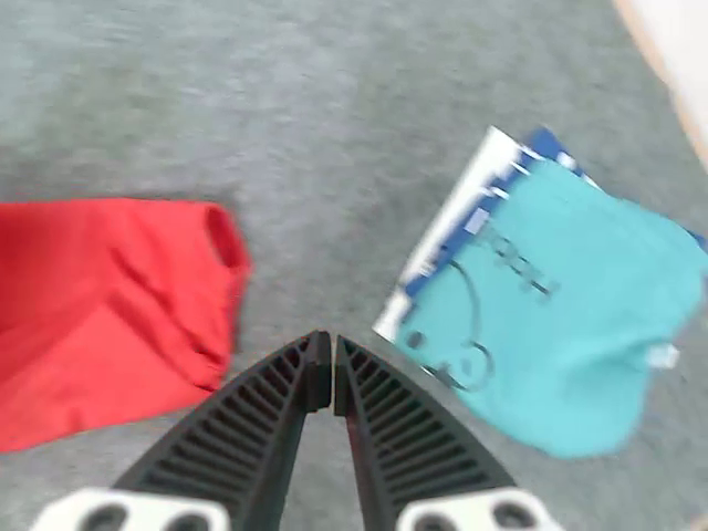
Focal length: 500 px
the surface at <368, 299> camera range: 339 millimeters
the surface at <245, 82> behind the surface at <135, 218> (depth): 58 millimeters
the surface at <176, 251> camera depth: 289 millimeters
the surface at <480, 205> distance from lens: 335 millimeters
d(the surface at <176, 251>, the surface at <135, 218>): 36 millimeters
